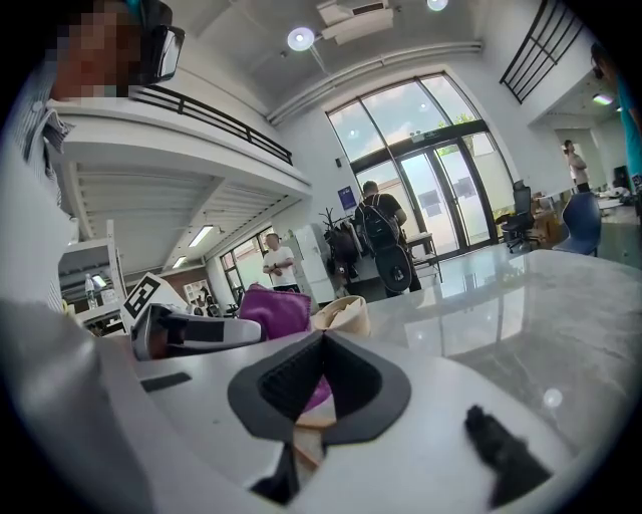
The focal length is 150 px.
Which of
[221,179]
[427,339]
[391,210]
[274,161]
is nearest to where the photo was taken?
[427,339]

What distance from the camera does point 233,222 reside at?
386.1 cm

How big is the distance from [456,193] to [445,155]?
898 mm

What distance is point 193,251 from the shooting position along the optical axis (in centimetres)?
442.8

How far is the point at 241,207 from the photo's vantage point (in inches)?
127.70

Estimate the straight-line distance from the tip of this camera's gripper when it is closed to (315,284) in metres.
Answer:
3.090

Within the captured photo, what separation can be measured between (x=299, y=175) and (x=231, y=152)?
1589 millimetres

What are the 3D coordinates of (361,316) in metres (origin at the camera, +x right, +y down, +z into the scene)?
(0.101, 0.167, 0.400)

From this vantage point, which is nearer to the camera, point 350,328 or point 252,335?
point 252,335

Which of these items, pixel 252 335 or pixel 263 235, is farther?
pixel 263 235

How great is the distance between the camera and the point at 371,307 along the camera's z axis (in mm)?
603

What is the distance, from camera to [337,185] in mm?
3195

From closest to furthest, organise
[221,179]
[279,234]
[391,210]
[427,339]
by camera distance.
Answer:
[427,339], [391,210], [221,179], [279,234]

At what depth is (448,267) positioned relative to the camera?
2542 mm

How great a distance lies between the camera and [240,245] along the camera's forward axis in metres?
4.813

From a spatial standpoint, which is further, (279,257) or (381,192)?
(381,192)

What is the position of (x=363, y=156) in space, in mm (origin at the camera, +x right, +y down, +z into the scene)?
(892, -2329, 3097)

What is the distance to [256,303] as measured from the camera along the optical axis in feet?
0.507

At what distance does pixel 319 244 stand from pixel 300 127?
3.217m

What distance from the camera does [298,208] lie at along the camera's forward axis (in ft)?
11.899

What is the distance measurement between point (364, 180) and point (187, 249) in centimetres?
575.7

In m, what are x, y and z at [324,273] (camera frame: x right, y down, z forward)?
(-0.012, 0.342, 3.021)

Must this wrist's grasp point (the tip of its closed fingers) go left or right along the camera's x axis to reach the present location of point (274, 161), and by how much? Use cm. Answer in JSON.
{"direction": "left", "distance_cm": 85.4}

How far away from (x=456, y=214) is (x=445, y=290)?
10.773 ft

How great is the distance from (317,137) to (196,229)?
12.284ft

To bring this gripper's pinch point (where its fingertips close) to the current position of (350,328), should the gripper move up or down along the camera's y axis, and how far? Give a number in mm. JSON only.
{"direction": "down", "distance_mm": 137}

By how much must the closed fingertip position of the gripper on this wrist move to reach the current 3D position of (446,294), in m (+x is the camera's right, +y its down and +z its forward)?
(0.449, 0.086, 0.350)
